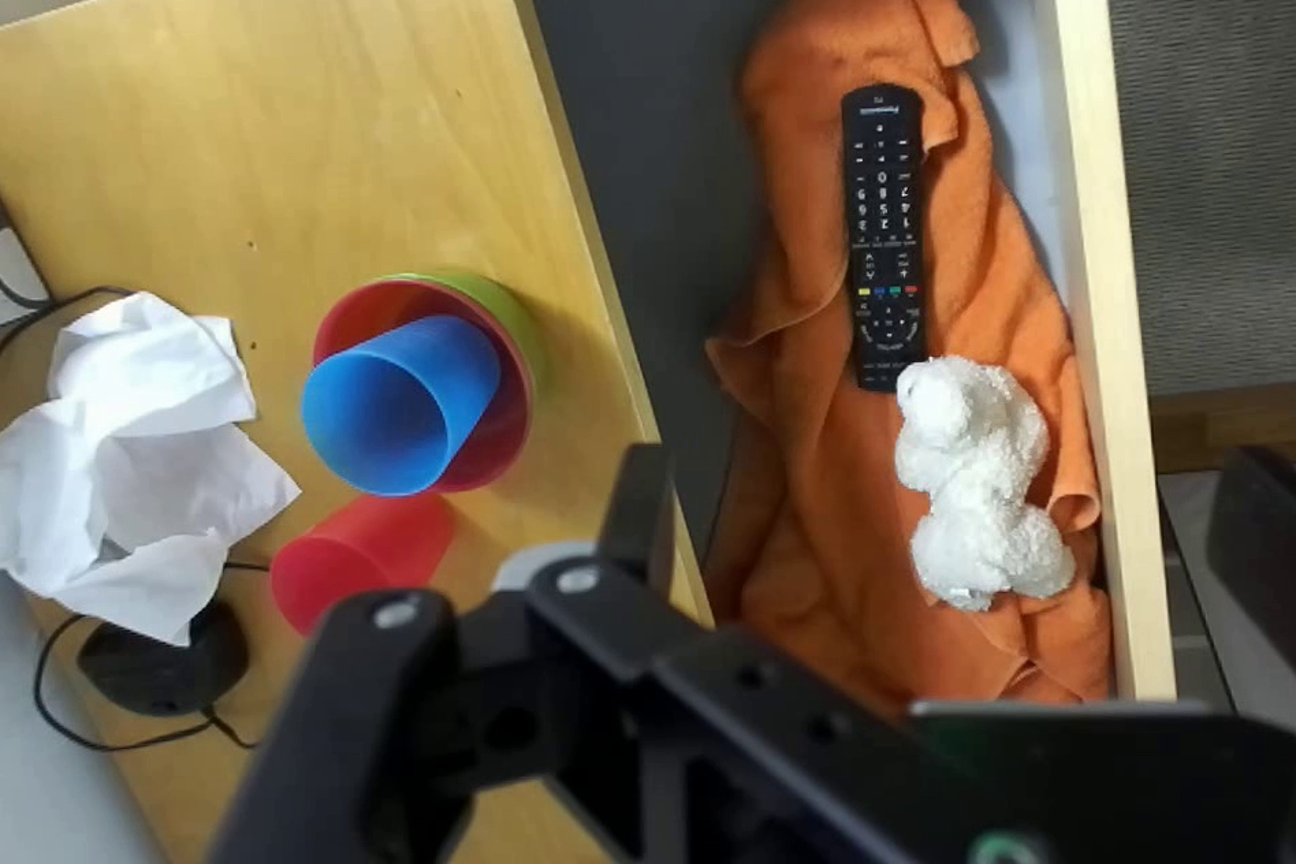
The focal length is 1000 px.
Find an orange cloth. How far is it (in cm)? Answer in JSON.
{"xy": [811, 480], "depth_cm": 76.0}
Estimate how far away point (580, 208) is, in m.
0.520
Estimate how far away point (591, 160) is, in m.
0.744
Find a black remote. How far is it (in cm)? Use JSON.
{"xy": [883, 235], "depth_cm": 67.8}
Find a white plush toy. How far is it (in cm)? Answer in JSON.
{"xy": [978, 480], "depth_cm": 66.0}
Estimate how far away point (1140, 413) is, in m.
0.546
